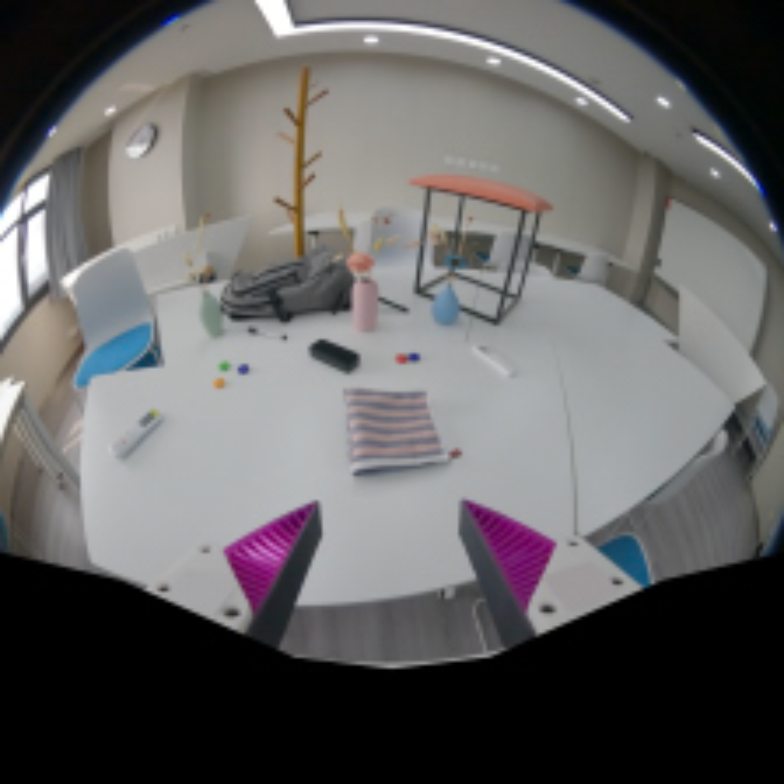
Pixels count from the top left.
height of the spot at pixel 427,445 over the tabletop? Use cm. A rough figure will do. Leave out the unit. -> 2
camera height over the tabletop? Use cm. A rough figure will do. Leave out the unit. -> 46
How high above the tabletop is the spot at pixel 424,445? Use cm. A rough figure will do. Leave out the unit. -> 2
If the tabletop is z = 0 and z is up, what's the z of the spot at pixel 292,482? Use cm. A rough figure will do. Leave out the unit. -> 0
